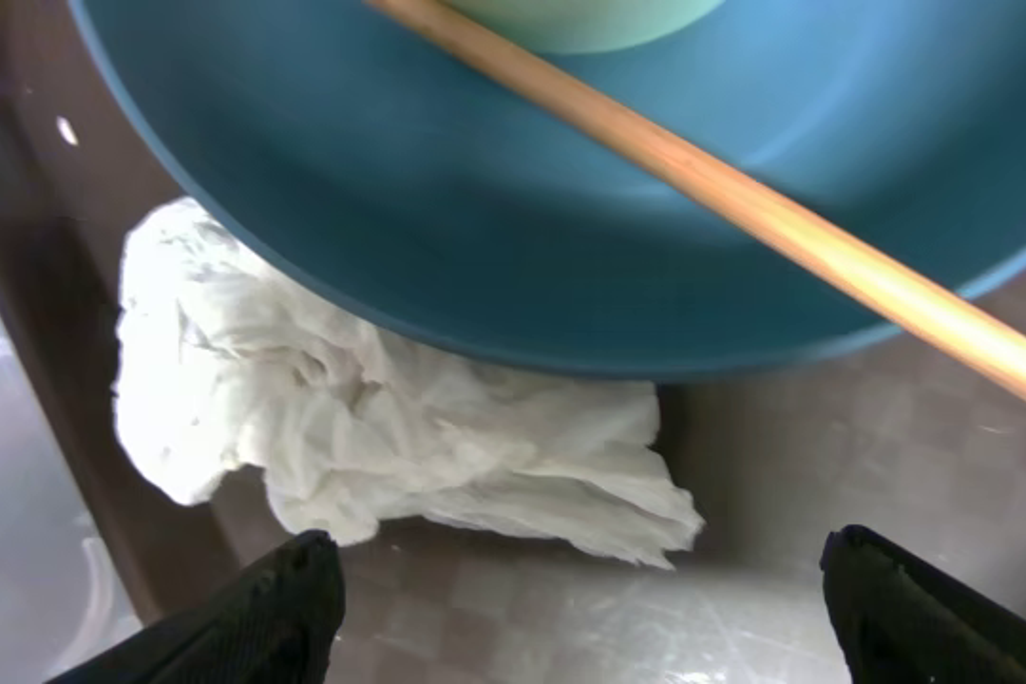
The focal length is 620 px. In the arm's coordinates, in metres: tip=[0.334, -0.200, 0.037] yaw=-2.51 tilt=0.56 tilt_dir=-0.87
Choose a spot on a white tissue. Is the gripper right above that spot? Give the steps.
White tissue: pixel (390, 428)
Where the gripper would land: (580, 520)
Gap right in the picture ~ -0.036 m
Gap up in the picture ~ 0.019 m
Picture right, in the arm's axes = (cos(yaw), sin(yaw)) = (cos(-2.51), sin(-2.51)) = (-0.807, -0.590)
Picture up, in the arm's axes = (-sin(yaw), cos(yaw)) = (0.590, -0.807)
Move = gap right * picture right + gap up * picture up = -0.036 * (-0.807, -0.590) + 0.019 * (0.590, -0.807) = (0.040, 0.006) m
Goal = tip + move = (0.334, -0.200) + (0.040, 0.006) = (0.374, -0.194) m
Distance to move = sqrt(0.040**2 + 0.006**2) = 0.040 m
Lined up (within 0.02 m)? 0.040 >= 0.02, so no
